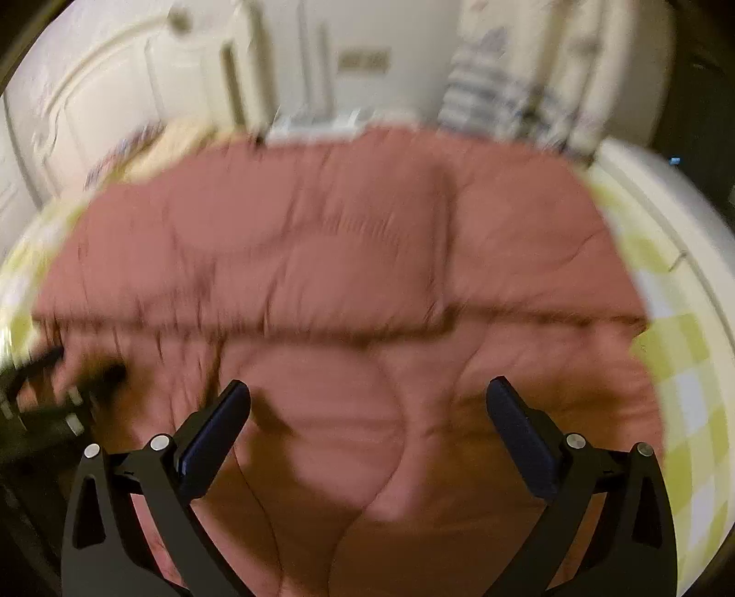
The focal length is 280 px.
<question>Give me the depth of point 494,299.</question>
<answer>Depth: 5.3 in.</answer>
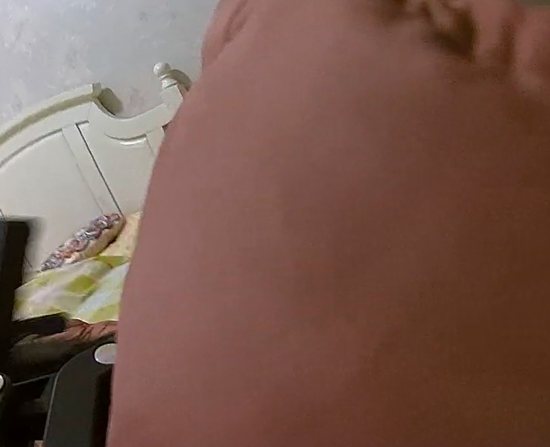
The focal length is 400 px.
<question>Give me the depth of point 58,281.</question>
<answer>Depth: 27.0 in.</answer>
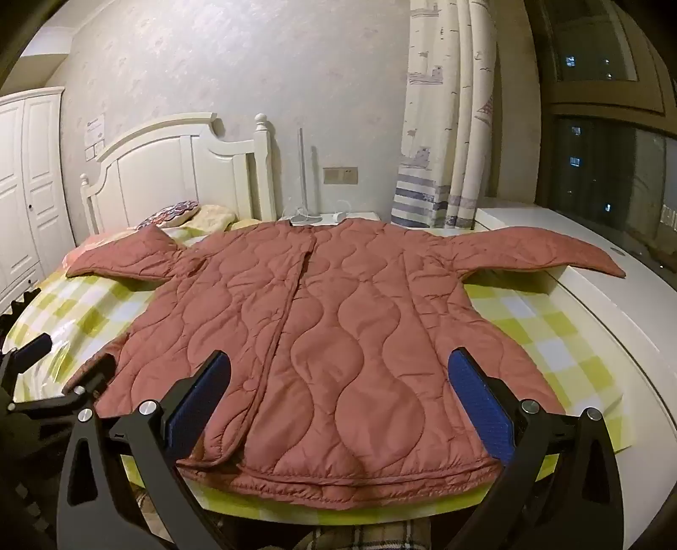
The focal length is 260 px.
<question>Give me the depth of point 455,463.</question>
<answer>Depth: 6.0 in.</answer>
